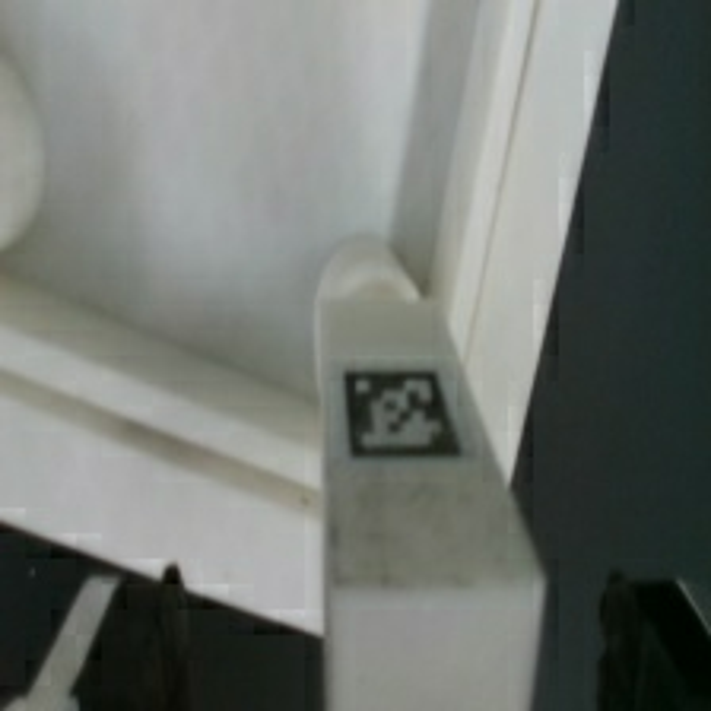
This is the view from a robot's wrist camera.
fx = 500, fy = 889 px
The 3D distance between point (157,106) and point (217,242) comes to 2.8 cm.
The camera sees point (96,465) at a depth of 13.4 cm.
Measured point to point, point (198,290) and the leg at (407,477) are 9.6 cm apart.
The camera sees the leg at (407,477) at a depth of 8.3 cm.
In this image, the depth of point (382,414) is roughly 9.5 cm.
Of point (157,106) and point (341,518), the more distant from the viewpoint is point (157,106).
Weighing point (341,426) against point (217,242) for camera distance, the nearer is point (341,426).
